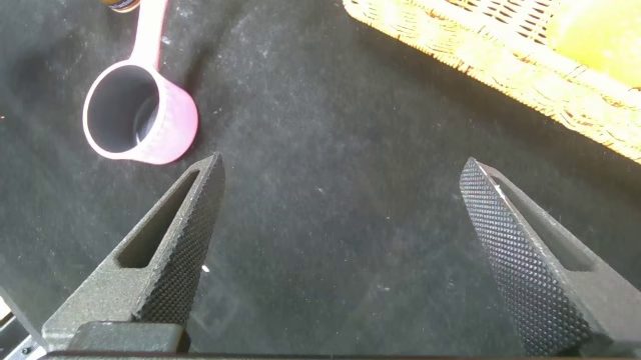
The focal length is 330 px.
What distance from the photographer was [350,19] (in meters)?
0.285

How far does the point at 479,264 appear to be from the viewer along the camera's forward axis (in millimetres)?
238

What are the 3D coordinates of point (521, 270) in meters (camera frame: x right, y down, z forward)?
(0.057, 0.024, 0.090)

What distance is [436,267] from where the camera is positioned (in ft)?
0.810

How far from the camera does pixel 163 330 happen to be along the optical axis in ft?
0.210

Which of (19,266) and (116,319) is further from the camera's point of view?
(19,266)

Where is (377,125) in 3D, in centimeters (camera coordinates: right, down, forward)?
(4.9, -4.8, 27.0)

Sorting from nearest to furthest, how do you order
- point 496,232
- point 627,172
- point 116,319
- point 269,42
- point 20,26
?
point 116,319
point 496,232
point 627,172
point 269,42
point 20,26

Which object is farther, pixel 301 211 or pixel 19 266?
pixel 19 266

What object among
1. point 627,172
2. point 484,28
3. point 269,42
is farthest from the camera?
point 269,42

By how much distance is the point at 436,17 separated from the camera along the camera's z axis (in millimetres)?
207

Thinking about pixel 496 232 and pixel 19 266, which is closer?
pixel 496 232

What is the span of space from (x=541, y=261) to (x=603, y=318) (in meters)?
0.017

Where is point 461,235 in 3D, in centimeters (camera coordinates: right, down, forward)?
(10.8, 3.9, 24.4)

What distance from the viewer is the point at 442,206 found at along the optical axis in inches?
9.83

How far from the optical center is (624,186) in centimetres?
21.7

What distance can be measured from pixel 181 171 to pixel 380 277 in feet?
0.698

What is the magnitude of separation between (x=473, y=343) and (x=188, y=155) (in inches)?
11.55

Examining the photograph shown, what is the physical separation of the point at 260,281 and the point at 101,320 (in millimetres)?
230

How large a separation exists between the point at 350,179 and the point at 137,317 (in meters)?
0.217

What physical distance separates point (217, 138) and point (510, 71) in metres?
0.247

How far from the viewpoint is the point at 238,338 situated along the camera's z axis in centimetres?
28.8

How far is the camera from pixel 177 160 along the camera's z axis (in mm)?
323
